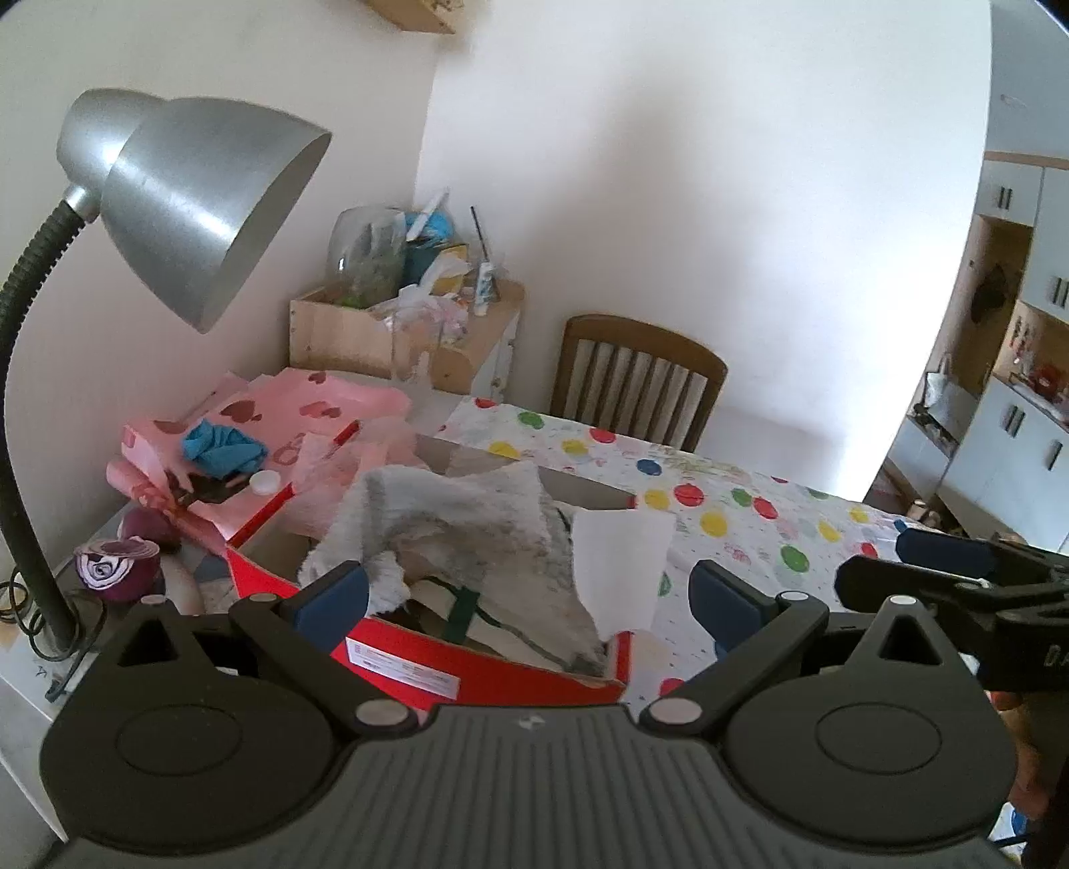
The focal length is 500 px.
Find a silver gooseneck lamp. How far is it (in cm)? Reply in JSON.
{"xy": [200, 200], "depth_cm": 16.8}
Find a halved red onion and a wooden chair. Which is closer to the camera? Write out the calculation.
Halved red onion: pixel (116, 569), depth ≈ 26.2 cm
Wooden chair: pixel (641, 381), depth ≈ 133.4 cm
Comparison: 26.2 < 133.4
Answer: halved red onion
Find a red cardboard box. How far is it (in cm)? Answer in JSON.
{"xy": [400, 661], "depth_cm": 29.0}
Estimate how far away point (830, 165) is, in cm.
99.5
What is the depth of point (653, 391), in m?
1.333
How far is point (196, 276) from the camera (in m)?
0.183
